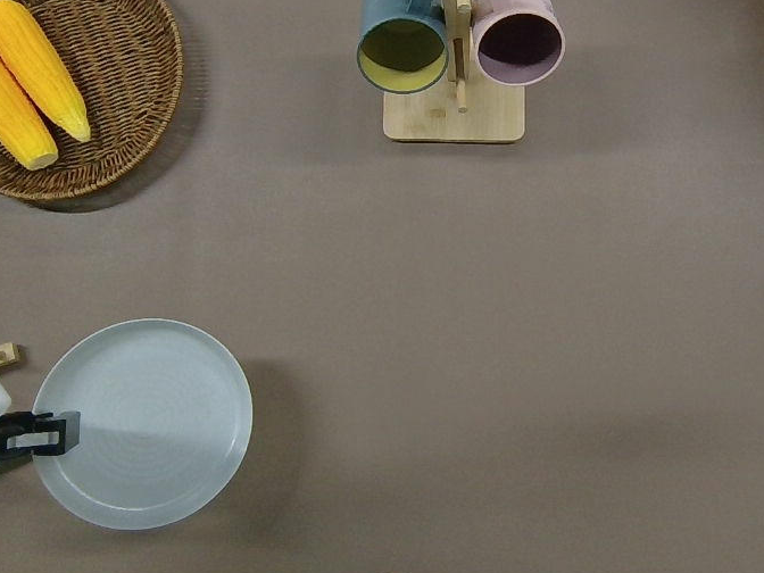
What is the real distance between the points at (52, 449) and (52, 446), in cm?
0.3
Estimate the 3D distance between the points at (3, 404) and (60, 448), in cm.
11.7
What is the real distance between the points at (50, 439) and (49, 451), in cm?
0.9
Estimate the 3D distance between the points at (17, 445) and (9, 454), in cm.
0.9
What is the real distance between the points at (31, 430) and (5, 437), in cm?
7.4
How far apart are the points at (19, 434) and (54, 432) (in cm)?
2.3
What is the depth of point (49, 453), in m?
0.60
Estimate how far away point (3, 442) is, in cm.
57.6
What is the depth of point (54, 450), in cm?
60.3
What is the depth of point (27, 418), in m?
0.64
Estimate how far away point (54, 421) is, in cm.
60.7
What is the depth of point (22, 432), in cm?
59.2
